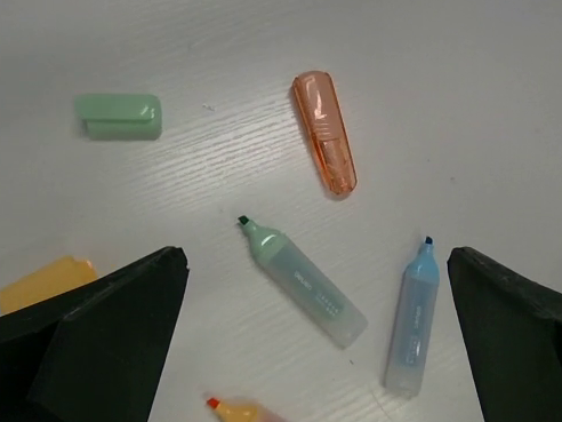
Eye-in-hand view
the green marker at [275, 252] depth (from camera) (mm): 271
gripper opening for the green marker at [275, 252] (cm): 2.4
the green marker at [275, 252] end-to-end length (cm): 10.4
